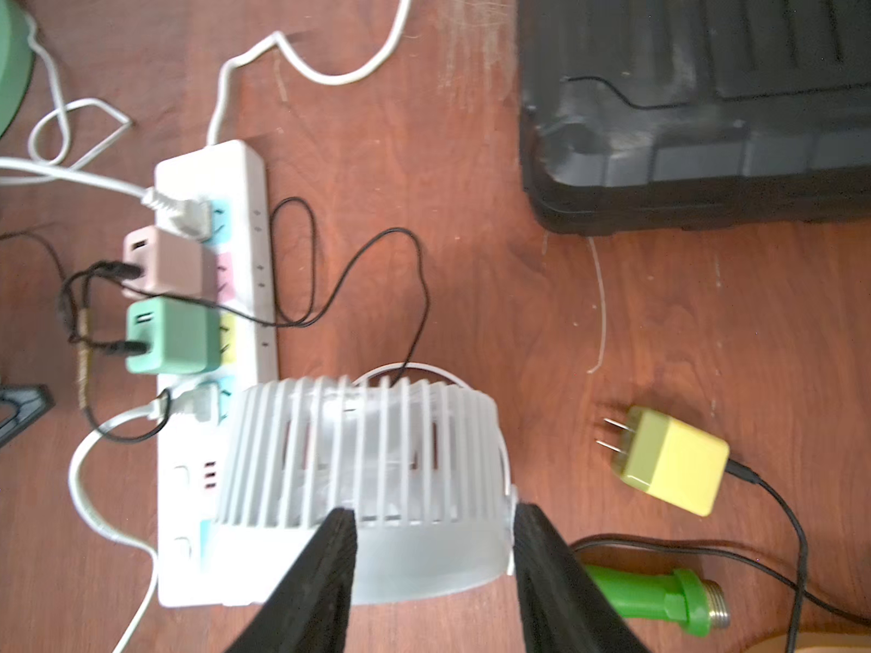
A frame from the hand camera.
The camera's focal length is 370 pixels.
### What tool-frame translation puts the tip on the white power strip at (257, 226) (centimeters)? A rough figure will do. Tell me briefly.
Estimate: 14 cm left, 3 cm up and 21 cm forward.

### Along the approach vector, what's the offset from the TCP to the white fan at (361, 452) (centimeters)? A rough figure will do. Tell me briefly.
About 4 cm, forward only.

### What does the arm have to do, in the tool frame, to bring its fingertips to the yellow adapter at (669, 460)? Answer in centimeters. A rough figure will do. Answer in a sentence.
In the end effector's own frame, reaching the yellow adapter at (669, 460) takes a move of 11 cm right, 5 cm down and 8 cm forward.

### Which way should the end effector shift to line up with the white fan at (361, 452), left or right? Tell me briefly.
My answer: left.

